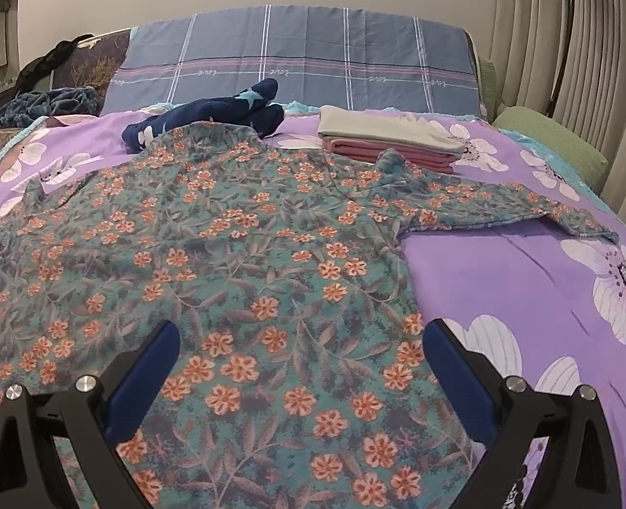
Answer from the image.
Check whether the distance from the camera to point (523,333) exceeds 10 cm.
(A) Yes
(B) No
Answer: A
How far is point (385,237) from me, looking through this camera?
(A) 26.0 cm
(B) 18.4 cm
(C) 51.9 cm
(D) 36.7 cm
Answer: A
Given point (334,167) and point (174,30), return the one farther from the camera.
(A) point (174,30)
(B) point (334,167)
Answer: A
